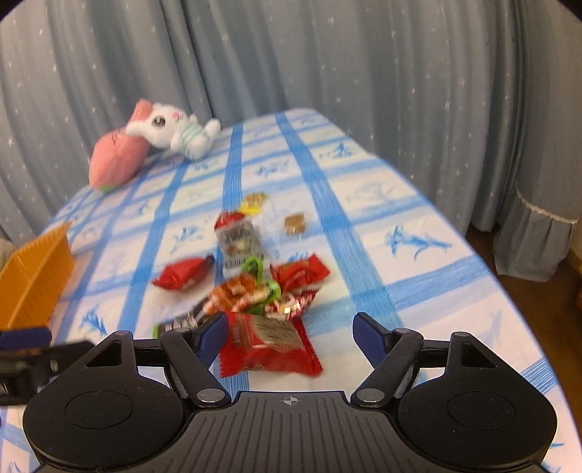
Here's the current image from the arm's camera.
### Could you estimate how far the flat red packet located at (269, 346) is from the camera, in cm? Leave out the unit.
15.3

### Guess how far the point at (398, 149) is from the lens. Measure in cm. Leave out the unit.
96.2

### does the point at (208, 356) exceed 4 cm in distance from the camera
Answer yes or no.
Yes.

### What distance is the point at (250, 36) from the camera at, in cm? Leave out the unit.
59.3

